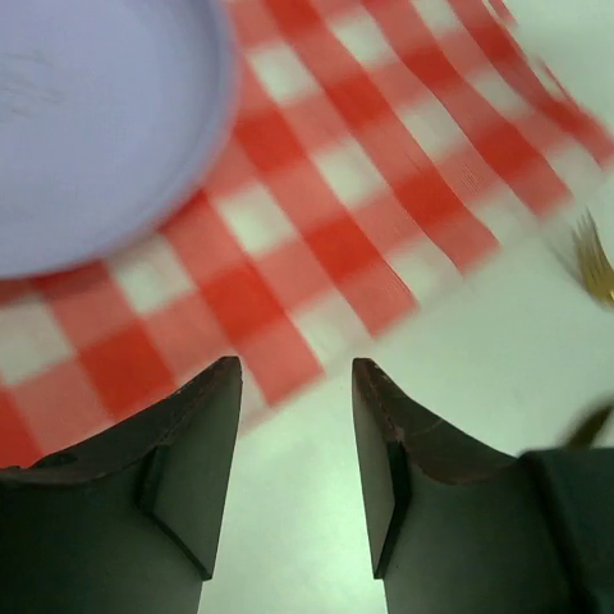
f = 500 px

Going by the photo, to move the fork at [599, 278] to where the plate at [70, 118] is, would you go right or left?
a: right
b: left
b: left

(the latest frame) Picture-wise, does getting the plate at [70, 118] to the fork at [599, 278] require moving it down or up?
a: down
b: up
a: down

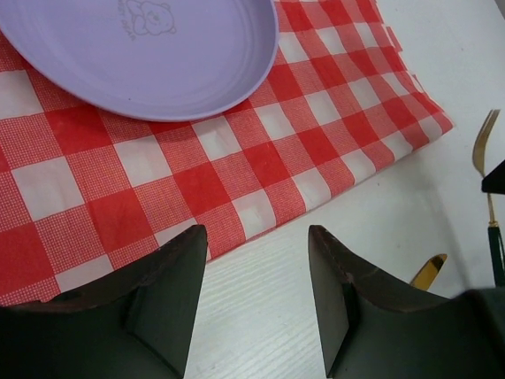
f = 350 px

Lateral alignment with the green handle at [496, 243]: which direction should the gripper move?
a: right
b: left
a: right

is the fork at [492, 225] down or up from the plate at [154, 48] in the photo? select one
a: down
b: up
a: down

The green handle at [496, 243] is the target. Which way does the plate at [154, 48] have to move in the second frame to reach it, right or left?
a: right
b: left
a: right

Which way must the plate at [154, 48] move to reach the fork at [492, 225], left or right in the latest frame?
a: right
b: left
a: right

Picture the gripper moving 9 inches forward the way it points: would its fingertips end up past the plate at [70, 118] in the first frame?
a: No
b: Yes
b: Yes

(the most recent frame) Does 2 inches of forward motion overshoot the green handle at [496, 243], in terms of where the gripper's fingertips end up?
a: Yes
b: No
b: No

